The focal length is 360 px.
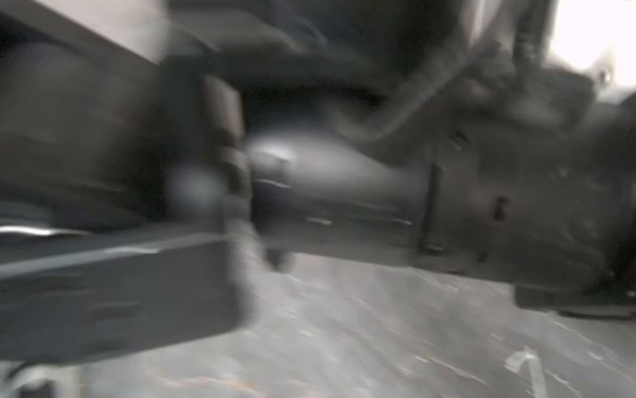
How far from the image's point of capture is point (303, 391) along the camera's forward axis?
29.1 centimetres

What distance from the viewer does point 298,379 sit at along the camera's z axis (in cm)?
29.8

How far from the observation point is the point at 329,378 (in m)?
0.293

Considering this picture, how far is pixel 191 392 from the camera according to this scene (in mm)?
310

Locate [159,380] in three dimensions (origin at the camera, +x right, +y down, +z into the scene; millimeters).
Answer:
(-134, 146, 324)

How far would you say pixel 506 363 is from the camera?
10.56 inches

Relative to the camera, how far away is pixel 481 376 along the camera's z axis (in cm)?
26.7

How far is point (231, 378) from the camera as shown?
311mm

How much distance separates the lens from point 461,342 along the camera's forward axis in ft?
0.940

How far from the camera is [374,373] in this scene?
28.6 cm
